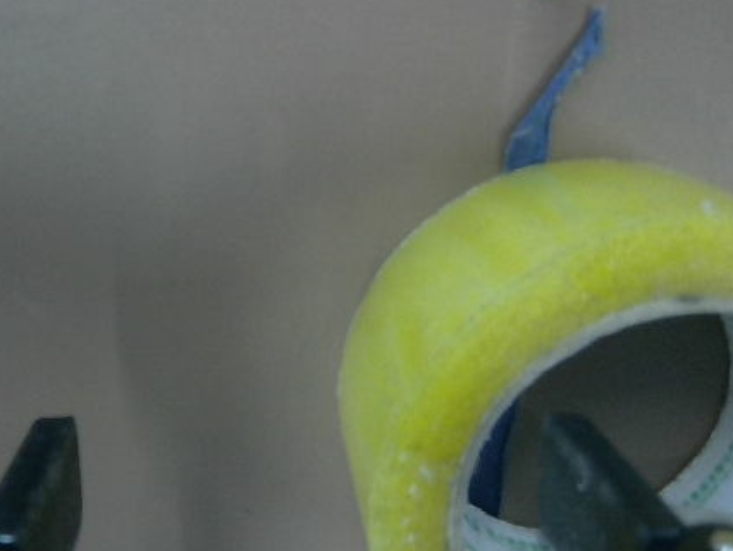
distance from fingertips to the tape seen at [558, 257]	5.9 centimeters
